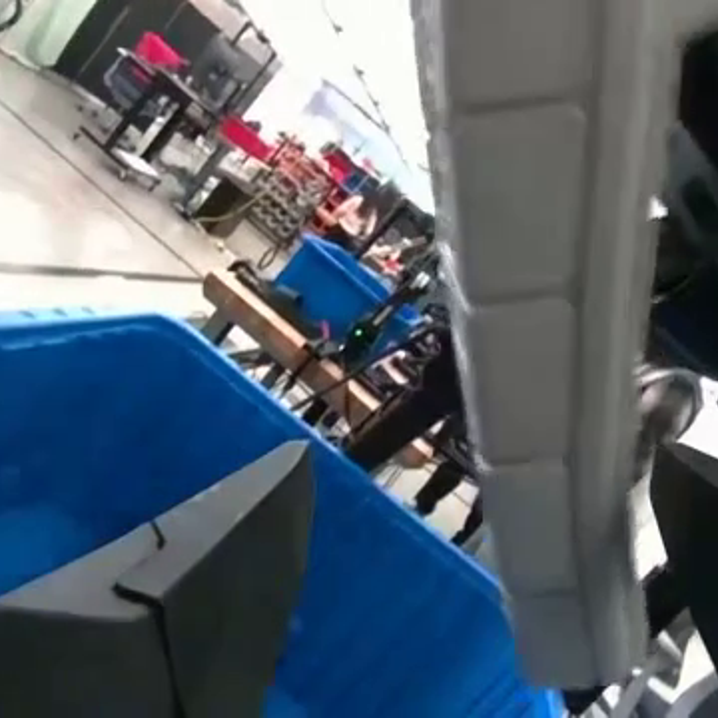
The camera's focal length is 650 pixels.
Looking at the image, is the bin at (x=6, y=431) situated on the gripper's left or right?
left
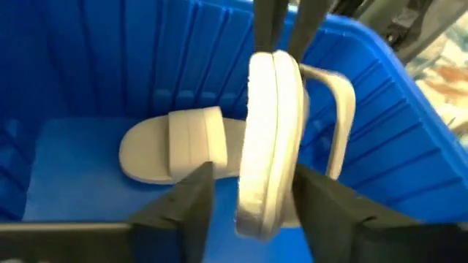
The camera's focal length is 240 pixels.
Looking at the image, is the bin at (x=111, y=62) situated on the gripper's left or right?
left
